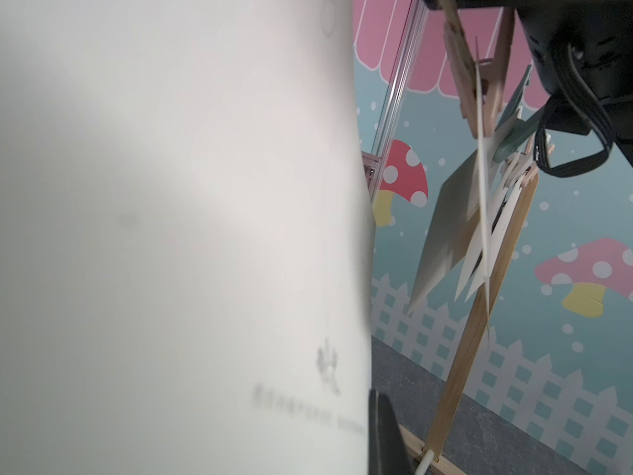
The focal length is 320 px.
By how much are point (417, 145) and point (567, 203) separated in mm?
375

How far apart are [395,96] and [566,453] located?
2.898ft

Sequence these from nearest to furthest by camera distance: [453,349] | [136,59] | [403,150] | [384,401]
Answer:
[136,59] → [384,401] → [453,349] → [403,150]

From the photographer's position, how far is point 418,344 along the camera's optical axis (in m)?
0.840

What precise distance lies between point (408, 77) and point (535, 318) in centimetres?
64.5

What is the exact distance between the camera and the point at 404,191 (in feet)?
2.780

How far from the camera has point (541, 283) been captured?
64.2 centimetres

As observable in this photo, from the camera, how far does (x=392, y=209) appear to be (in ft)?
2.859

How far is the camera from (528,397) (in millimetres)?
669

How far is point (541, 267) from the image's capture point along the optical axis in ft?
2.108

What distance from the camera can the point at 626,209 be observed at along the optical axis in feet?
1.777

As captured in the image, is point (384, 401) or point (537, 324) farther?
point (537, 324)

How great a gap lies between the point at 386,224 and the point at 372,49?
16.37 inches

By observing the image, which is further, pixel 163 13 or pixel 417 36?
pixel 417 36

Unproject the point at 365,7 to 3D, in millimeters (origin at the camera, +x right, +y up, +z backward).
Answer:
(112, 477, -694)

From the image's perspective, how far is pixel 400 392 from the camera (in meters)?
0.673

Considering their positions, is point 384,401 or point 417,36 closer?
point 384,401

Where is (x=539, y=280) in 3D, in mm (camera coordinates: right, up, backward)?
(495, -90, -646)

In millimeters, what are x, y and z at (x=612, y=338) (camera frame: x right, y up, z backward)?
(596, -192, -564)

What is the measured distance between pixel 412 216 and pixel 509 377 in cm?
43.1

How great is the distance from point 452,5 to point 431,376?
79.7 centimetres

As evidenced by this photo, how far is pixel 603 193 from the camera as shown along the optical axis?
0.564 meters

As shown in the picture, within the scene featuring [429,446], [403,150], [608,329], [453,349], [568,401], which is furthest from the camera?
[403,150]
